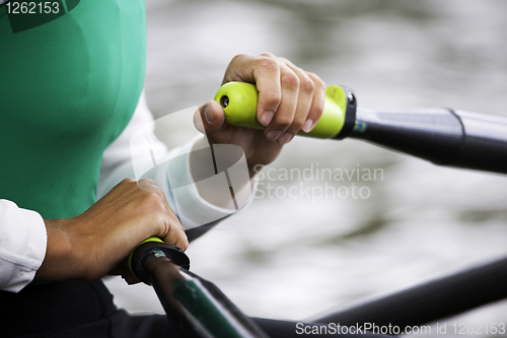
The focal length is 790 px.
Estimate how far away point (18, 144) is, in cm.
76.4
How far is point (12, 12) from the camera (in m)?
0.728
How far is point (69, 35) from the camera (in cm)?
77.6
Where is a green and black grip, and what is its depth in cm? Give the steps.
Location: (324, 127)
Opposite edges: (215, 99), (355, 117)
Size in the image = √((355 − 215)² + (117 − 99)²) = 141 px
True size ≈ 14.5 cm
Distance from the camera = focal length × true size / size in the image = 790 × 14.5 / 141 = 81.2 cm
